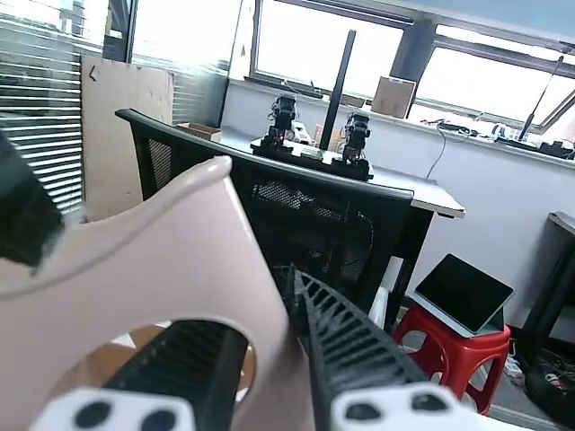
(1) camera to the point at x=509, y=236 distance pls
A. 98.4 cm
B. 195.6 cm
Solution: B.
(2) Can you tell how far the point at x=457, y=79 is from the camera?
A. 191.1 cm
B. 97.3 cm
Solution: A.
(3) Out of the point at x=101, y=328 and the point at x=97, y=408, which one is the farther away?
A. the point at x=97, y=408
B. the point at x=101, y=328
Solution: B.
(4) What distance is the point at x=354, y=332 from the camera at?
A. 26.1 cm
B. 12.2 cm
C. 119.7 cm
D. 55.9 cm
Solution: B.
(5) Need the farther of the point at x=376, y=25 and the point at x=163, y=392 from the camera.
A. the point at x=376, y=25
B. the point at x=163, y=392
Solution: A.
